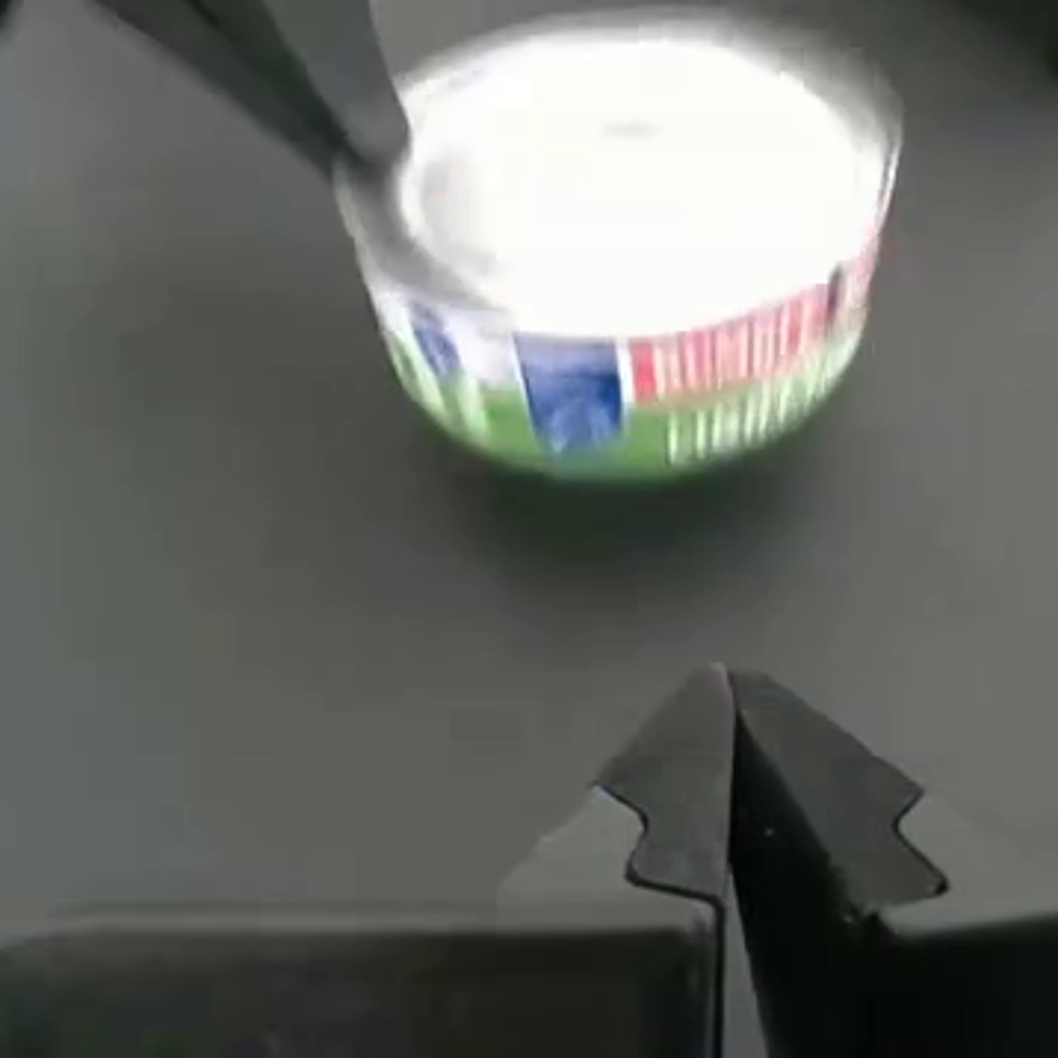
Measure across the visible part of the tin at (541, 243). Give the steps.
True size ≈ 8.2 cm
Endpoints: (356, 243), (876, 243)
Apparent size = 876 − 356 = 520 px
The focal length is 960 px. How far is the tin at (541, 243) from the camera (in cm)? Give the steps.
Depth = focal length × true size ÷ apparent size = 960 × 8.2 ÷ 520 = 15.1 cm
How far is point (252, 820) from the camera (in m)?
0.164
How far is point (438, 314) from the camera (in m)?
0.144
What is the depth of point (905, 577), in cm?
18.1
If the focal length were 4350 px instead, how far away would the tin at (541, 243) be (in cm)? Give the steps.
Depth = focal length × true size ÷ apparent size = 4350 × 8.2 ÷ 520 = 68.6 cm
